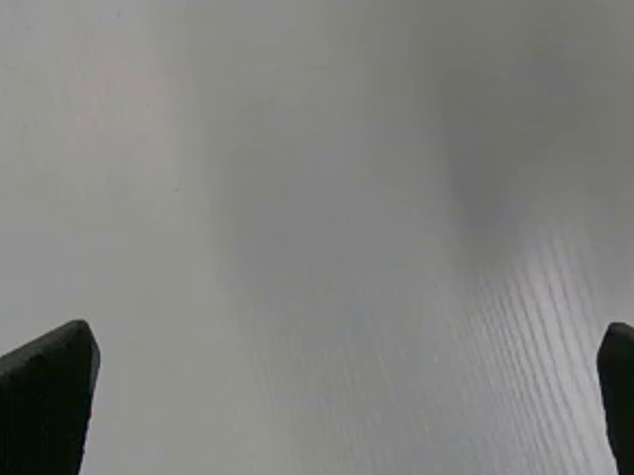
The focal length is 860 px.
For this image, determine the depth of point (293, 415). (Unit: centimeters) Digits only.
36.3

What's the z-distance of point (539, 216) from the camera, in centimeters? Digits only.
31.8

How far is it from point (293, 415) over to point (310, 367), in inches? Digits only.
0.9

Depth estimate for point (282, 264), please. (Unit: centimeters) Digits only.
35.7

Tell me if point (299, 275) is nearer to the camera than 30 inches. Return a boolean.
True

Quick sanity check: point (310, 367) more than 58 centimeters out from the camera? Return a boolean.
False

